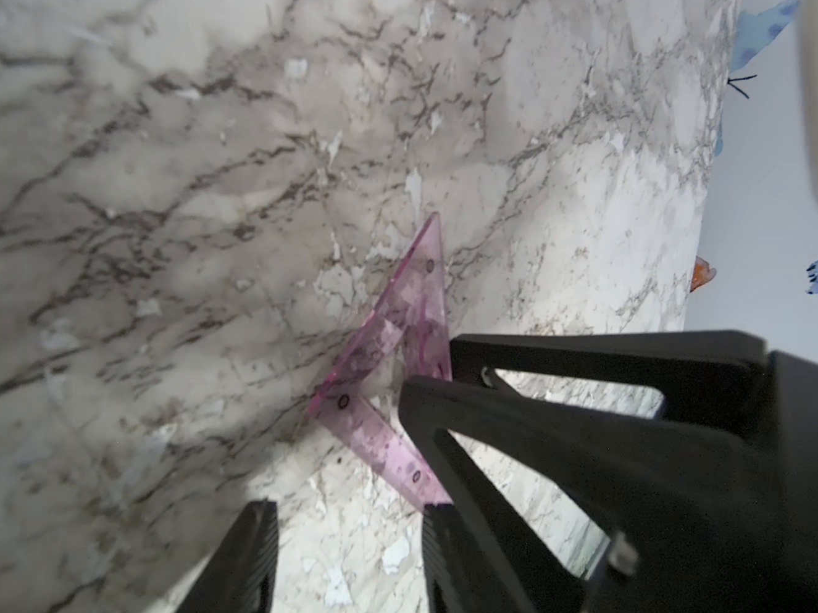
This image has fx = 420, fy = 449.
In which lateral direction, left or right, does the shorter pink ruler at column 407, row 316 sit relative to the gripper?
In the photo, the shorter pink ruler at column 407, row 316 is found to the right of the gripper.
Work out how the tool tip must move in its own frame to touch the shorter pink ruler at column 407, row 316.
In the gripper's own frame, the offset from the fingertips to the shorter pink ruler at column 407, row 316 is 1.9 cm right, 2.1 cm up and 5.1 cm forward.
